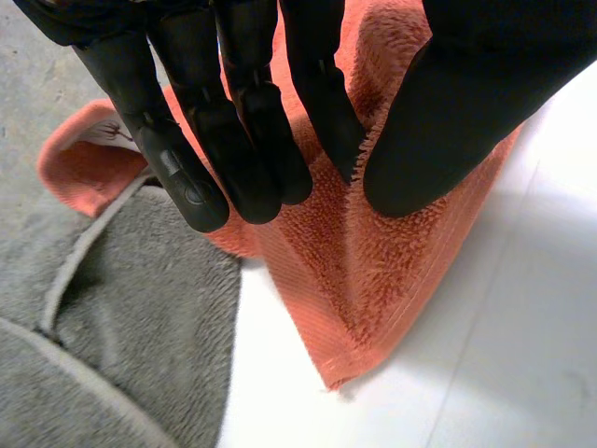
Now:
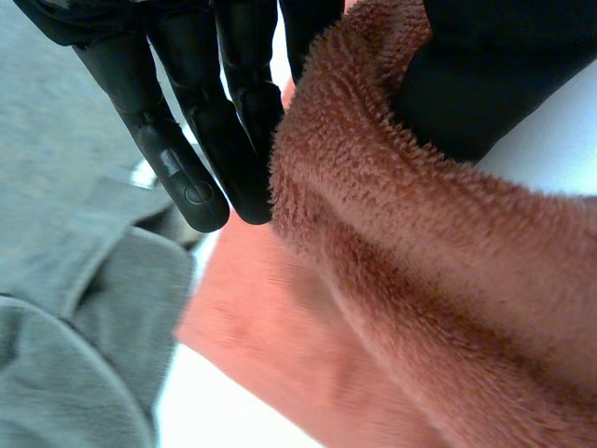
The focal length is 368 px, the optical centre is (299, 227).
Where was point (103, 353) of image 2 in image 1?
[109, 377]
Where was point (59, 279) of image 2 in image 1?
[30, 269]
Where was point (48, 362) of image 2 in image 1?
[19, 402]
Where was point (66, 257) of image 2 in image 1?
[40, 236]
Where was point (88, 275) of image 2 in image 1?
[79, 258]
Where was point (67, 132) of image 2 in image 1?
[27, 105]
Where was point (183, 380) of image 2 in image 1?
[265, 407]
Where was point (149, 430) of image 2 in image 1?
out of view
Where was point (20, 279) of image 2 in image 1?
out of view
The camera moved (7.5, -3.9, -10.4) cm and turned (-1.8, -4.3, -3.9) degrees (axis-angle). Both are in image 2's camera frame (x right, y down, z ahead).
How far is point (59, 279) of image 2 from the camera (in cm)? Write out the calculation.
Match in image 1: (30, 269)
Lens distortion: small
Without the rotation = (30, 269) rotated by (1.8, 4.3, 3.9) degrees = (69, 239)
Disparity in y = 239 − 279 = -40 px
Pixels from centre = 239 − 227 = 12 px
Depth = (focal length × move down − pixels from centre × move ahead) / disparity = (368 × (-3.9) − 12 × (-10.4)) / (-40) = (-1435.2 − (-124.8)) / (-40) = -1310.4 / (-40) = 32.8 cm
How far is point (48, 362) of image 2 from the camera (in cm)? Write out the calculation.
Match in image 1: (19, 402)
Lens distortion: small
Without the rotation = (19, 402) rotated by (1.8, 4.3, 3.9) degrees = (54, 362)
Disparity in x = 54 − 48 = 6 px, too small to triangulate
Depth by eye ≈ 30.3 cm
